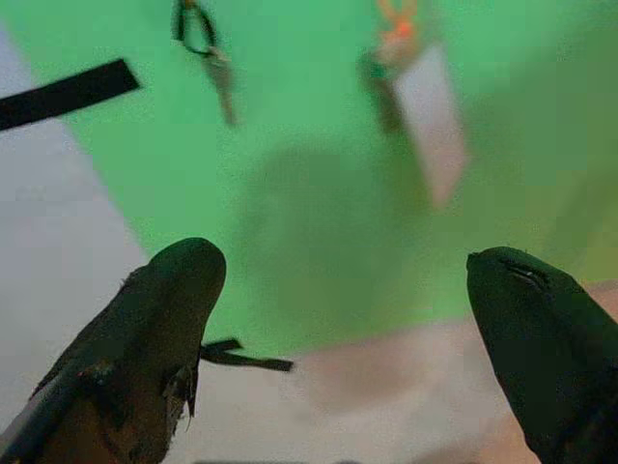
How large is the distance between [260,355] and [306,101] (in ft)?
0.71

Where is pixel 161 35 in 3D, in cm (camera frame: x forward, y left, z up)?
(18.4, 7.1, 9.2)

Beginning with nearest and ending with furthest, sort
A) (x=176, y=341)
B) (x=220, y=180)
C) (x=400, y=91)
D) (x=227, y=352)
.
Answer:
(x=176, y=341) < (x=400, y=91) < (x=220, y=180) < (x=227, y=352)

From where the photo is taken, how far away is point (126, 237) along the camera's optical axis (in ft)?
0.82

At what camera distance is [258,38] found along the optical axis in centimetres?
18.9

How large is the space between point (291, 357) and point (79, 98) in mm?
245

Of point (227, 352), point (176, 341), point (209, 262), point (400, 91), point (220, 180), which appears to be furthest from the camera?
point (227, 352)

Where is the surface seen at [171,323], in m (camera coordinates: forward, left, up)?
(0.071, 0.025, -0.017)

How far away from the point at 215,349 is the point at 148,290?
0.27 m

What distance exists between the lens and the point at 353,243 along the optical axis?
0.872 feet

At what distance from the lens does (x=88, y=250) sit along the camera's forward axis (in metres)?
0.26

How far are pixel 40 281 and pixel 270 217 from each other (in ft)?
0.55

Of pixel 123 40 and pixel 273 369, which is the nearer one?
pixel 123 40

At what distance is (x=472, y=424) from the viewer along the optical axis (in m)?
0.44

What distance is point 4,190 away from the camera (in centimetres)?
22.6

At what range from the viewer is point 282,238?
259mm

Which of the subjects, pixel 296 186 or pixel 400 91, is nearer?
pixel 400 91

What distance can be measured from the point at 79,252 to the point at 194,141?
114 mm

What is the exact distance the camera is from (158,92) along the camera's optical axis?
0.653ft

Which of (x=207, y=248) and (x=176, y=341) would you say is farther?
(x=207, y=248)

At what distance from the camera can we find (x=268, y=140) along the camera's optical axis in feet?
0.72

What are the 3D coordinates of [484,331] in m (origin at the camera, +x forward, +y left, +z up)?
(0.090, -0.039, -0.023)

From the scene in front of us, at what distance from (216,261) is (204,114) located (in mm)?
134
